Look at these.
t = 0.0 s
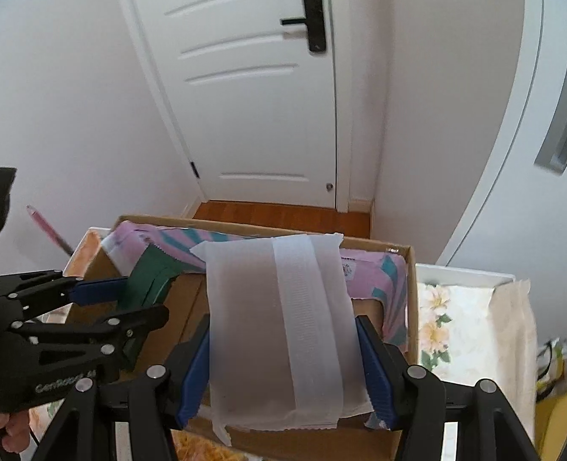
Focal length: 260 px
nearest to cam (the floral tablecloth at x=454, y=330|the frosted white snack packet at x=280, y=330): The frosted white snack packet.
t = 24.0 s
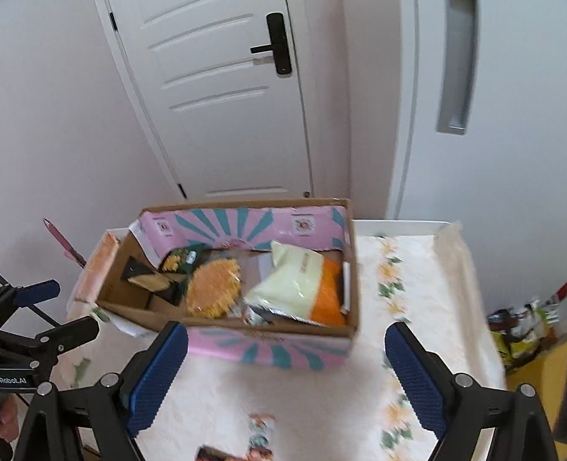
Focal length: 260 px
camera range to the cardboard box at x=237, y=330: 8.6 in.
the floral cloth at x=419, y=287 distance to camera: 12.6 in.
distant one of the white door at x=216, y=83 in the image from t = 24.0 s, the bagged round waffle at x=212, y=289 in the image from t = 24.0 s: The white door.
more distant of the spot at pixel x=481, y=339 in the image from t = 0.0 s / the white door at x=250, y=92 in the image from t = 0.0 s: The white door at x=250, y=92 in the image from t = 0.0 s.
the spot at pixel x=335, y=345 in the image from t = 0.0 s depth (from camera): 3.4 in.
